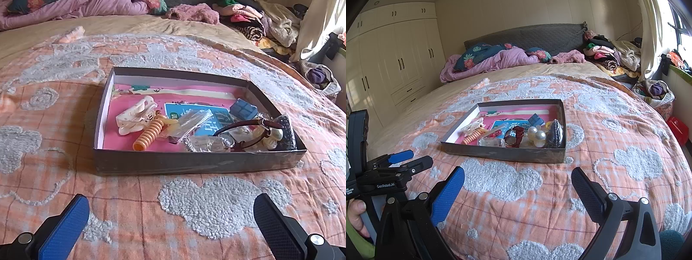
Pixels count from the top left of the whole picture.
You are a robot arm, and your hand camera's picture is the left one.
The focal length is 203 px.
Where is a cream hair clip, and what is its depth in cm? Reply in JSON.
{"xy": [136, 116], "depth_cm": 27.1}
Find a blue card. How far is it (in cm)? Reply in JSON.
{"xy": [220, 118], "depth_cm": 34.5}
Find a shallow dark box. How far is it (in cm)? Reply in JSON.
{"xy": [197, 162], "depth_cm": 23.2}
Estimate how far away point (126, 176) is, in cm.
23.2
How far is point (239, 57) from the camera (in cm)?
71.8
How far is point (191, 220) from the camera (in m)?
0.203
